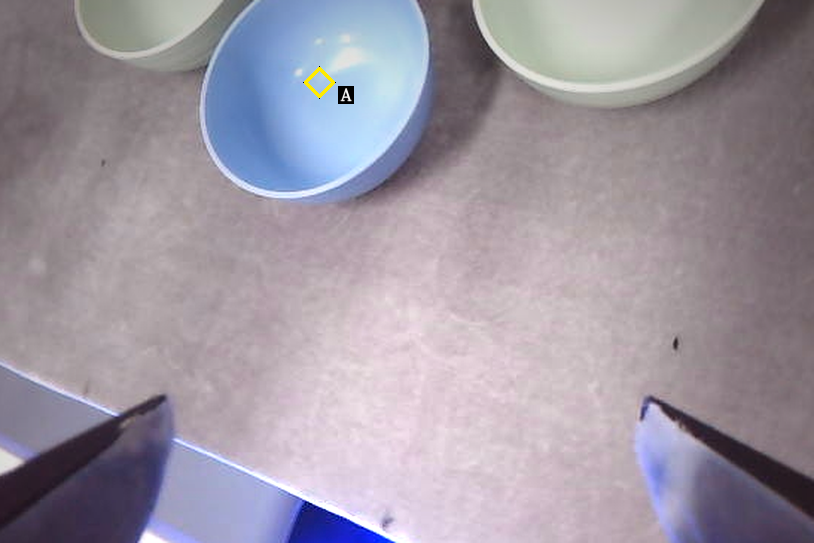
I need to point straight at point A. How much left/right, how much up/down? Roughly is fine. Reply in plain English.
Shift 5cm to the left and 4cm up.
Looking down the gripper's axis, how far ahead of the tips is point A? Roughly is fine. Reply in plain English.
Still 32cm.
